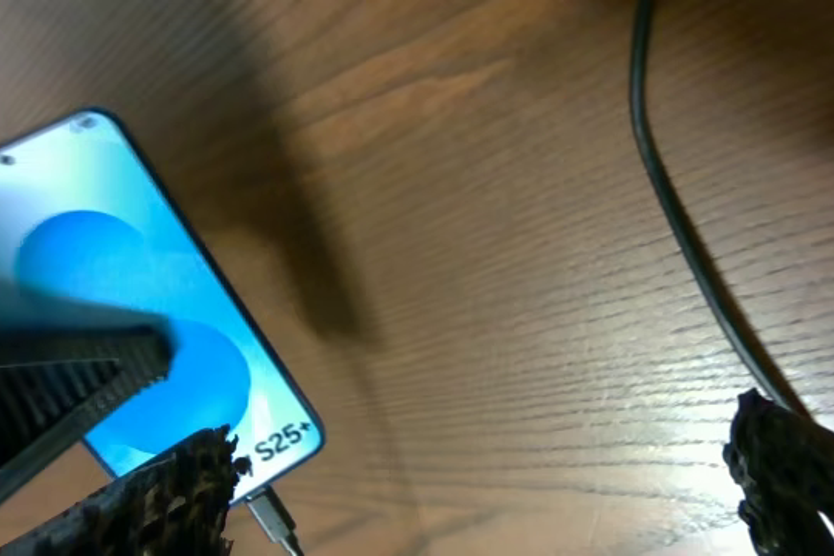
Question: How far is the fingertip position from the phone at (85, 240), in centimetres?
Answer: ~15.4 centimetres.

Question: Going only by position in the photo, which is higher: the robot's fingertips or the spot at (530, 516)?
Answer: The robot's fingertips.

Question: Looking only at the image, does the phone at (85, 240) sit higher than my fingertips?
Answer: Yes.

